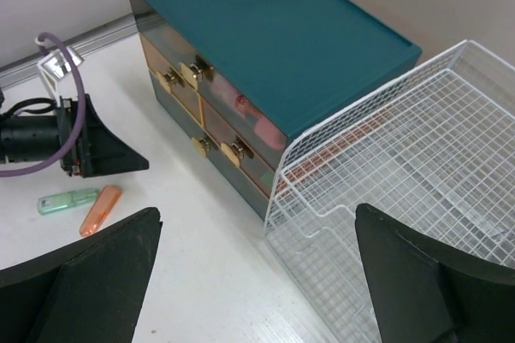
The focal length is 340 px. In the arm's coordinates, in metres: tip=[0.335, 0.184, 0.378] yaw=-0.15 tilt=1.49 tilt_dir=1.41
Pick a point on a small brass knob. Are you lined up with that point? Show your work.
Small brass knob: at (202, 144)
Going straight down, the gripper lands at: (236, 341)
Offset right in the image ≈ -0.068 m
Offset up in the image ≈ 0.267 m
Image right, in the arm's axes = (cos(yaw), sin(yaw)) = (cos(-0.15), sin(-0.15)) = (0.989, -0.149)
Image up, in the arm's axes = (-sin(yaw), cos(yaw)) = (0.149, 0.989)
Move = offset right * image right + offset up * image up = -0.068 * (0.989, -0.149) + 0.267 * (0.149, 0.989) = (-0.027, 0.274) m
New position = tip + move = (0.335, 0.184) + (-0.027, 0.274) = (0.308, 0.458) m
Length of the move = sqrt((-0.027)^2 + 0.274^2) = 0.275 m
Lined up (within 0.02 m)? 0.275 >= 0.02, so no
